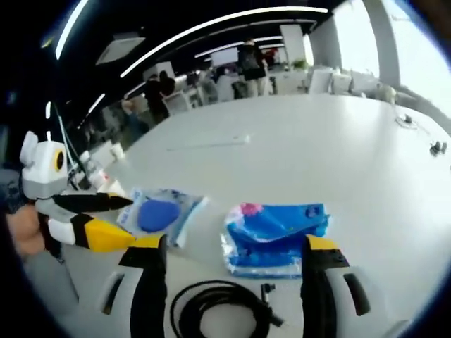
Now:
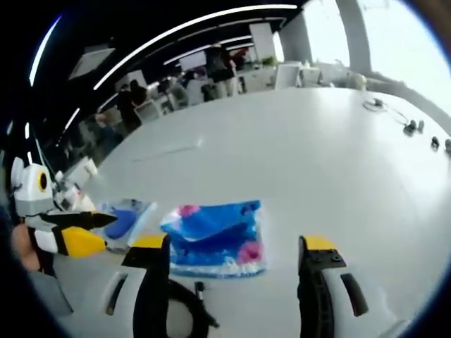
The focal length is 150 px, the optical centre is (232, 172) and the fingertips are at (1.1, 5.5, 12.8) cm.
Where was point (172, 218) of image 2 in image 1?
[235, 216]
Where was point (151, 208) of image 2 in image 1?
[204, 203]
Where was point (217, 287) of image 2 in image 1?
[285, 288]
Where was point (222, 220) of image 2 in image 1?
[289, 221]
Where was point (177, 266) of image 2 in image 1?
[239, 268]
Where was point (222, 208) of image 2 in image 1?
[285, 208]
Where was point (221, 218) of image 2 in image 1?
[287, 219]
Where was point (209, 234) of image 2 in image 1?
[282, 234]
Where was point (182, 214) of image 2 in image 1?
[244, 212]
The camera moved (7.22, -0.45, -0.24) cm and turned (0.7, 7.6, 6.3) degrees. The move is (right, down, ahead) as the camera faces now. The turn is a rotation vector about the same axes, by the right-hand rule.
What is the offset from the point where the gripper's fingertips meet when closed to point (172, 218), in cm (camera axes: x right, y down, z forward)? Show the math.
In image 1: (235, 216)
Lens distortion: too large to triangulate
Depth by eye ≈ 20.1 cm
Right of the camera ≈ -8.9 cm
Down from the camera ≈ 6.9 cm
From the fingertips = (right, down, depth) - fingertips = (-8.9, 6.9, 20.1) - (1.1, 5.5, 12.8) = (-10.0, 1.4, 7.3) cm
Between the fingers? no
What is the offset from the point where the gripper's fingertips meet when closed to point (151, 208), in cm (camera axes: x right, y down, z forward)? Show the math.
In image 1: (204, 203)
Lens distortion: too large to triangulate
Depth by eye ≈ 24.1 cm
Right of the camera ≈ -14.9 cm
Down from the camera ≈ 6.7 cm
From the fingertips = (right, down, depth) - fingertips = (-14.9, 6.7, 24.1) - (1.1, 5.5, 12.8) = (-16.0, 1.2, 11.3) cm
Between the fingers? no
